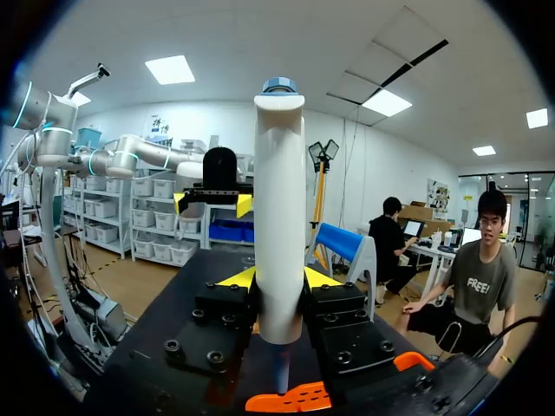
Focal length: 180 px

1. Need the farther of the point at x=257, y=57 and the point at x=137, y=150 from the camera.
The point at x=257, y=57.
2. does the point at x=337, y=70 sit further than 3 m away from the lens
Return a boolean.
False
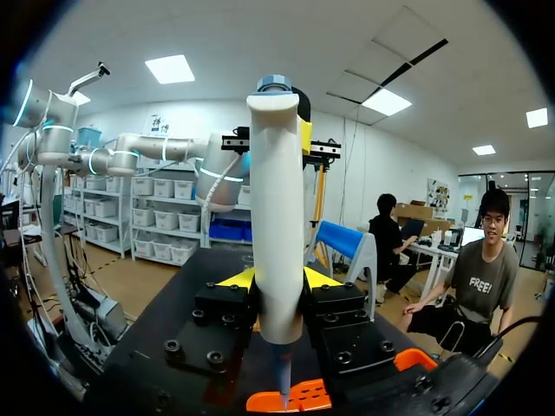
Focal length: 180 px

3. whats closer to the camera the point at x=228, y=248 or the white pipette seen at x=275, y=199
The white pipette seen at x=275, y=199.
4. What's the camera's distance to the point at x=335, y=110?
About 2.72 m.
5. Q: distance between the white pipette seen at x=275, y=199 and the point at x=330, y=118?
About 3.26 m.
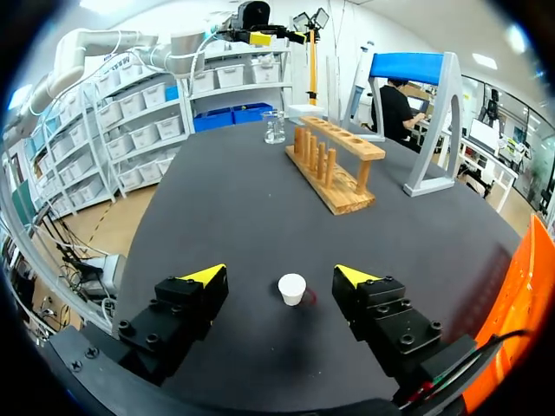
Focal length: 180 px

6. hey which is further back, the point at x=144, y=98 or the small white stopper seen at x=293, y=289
The point at x=144, y=98.
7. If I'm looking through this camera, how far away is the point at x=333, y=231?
About 0.21 m.
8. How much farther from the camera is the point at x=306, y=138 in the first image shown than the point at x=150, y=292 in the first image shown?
About 1.42 m.
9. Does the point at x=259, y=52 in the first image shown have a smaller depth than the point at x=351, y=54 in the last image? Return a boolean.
True
